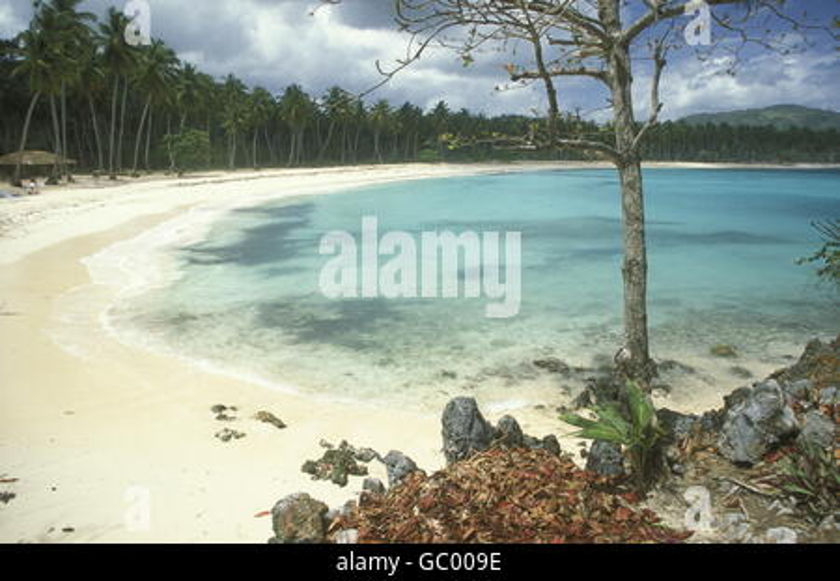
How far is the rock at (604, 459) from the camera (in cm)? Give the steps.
Edges: (586, 459), (623, 459)
Physical size ≈ 28.0 cm
Size in the image = 623 - 586 = 37 px
Focal length ≈ 550 px
Distance from the camera = focal length · physical size / size in the image = 550 · 28.0 / 37 = 416.2 cm
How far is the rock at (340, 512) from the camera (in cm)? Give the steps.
Edges: (328, 521), (357, 506)
Physical size ≈ 22.9 cm
Size in the image = √((357 - 328)² + (521 - 506)²) = 33 px
Distance from the camera = focal length · physical size / size in the image = 550 · 22.9 / 33 = 381.7 cm
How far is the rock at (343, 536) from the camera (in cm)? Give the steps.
Edges: (332, 536), (358, 536)
Physical size ≈ 16.7 cm
Size in the image = 358 - 332 = 26 px
Distance from the camera = focal length · physical size / size in the image = 550 · 16.7 / 26 = 353.3 cm
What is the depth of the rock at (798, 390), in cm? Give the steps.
Edges: (784, 387), (812, 387)
Physical size ≈ 24.5 cm
Size in the image = 812 - 784 = 28 px
Distance from the camera = focal length · physical size / size in the image = 550 · 24.5 / 28 = 481.2 cm
